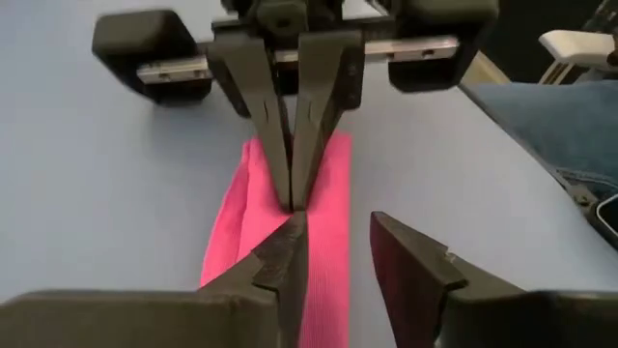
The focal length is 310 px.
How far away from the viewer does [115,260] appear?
0.127 m

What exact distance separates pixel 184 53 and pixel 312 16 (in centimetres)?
7.4

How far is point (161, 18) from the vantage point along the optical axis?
0.156 m

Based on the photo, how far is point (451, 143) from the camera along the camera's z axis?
0.195 meters

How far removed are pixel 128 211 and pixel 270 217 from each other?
6.8 centimetres

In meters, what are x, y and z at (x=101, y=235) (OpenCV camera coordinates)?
(-0.089, 0.024, 0.132)

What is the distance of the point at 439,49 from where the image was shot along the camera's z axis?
157mm

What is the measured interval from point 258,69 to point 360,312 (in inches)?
4.48

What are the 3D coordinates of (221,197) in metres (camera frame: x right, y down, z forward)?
(-0.044, 0.009, 0.151)

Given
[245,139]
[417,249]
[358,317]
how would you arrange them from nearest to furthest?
[417,249]
[358,317]
[245,139]

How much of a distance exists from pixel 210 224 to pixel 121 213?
0.040 meters

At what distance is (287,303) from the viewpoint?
0.067 metres

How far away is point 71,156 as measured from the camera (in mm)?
153

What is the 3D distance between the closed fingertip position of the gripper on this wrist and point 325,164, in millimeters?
37

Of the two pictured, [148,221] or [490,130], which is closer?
[148,221]

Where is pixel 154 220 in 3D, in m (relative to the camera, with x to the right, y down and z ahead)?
(-0.070, 0.019, 0.139)

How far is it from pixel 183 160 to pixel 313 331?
0.107 metres

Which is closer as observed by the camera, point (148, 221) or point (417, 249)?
point (417, 249)

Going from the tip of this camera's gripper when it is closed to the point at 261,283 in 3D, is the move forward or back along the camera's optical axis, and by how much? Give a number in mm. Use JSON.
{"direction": "back", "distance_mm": 50}

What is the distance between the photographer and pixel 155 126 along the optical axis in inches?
6.77

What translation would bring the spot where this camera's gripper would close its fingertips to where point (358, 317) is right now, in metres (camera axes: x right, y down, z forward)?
(0.010, 0.039, 0.021)

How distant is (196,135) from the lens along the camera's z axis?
17.2 centimetres

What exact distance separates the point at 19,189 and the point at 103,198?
0.119 feet

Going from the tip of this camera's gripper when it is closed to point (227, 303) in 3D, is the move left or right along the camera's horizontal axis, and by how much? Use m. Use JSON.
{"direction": "left", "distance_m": 0.019}

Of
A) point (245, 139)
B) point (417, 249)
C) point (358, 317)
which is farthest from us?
point (245, 139)

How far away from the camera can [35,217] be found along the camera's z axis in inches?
5.23
